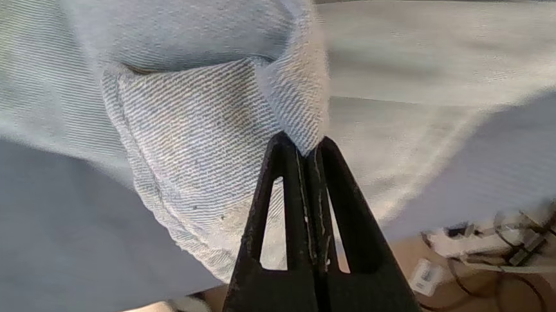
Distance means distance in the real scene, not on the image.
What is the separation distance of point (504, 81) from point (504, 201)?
14.8 centimetres

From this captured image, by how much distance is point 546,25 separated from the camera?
0.291 metres

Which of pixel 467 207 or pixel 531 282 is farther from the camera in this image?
pixel 531 282

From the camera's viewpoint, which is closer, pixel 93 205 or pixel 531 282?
pixel 93 205

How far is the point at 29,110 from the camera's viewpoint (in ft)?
0.816

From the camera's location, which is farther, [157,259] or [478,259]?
[478,259]

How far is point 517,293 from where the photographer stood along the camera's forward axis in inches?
44.79

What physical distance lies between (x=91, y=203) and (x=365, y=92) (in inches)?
9.01

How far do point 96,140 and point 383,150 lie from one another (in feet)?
0.688

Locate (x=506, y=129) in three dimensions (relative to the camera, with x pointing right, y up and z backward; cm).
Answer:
(20.0, 2.3, -36.5)

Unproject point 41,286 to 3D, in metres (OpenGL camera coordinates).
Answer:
(-0.200, -0.111, -0.342)

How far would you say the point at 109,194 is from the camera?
1.067 feet

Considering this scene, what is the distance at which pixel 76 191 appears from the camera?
322 millimetres

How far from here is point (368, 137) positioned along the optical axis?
0.320m

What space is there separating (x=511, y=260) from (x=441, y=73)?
1.025 meters

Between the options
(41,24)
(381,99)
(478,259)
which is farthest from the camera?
(478,259)

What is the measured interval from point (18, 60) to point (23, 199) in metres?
0.134

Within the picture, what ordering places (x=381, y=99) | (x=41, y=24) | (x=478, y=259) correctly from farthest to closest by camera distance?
(x=478, y=259) > (x=381, y=99) > (x=41, y=24)

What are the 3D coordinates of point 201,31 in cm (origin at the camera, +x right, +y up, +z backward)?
(-3.2, 5.3, -17.2)

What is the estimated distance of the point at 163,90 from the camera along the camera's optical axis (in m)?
0.161

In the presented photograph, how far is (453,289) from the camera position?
1.116 meters

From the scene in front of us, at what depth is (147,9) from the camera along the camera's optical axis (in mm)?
183

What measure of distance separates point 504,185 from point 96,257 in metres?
0.371
